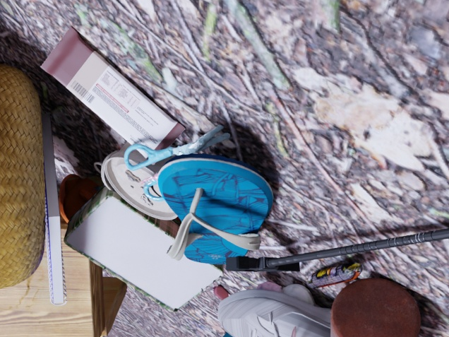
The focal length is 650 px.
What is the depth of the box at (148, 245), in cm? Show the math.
Opposite edges: (78, 210), (196, 296)
Physical size ≈ 19.9 cm
Size in the image = √((196 − 78)² + (296 − 210)²) = 146 px
Distance = focal length × physical size / size in the image = 650 × 19.9 / 146 = 88.6 cm
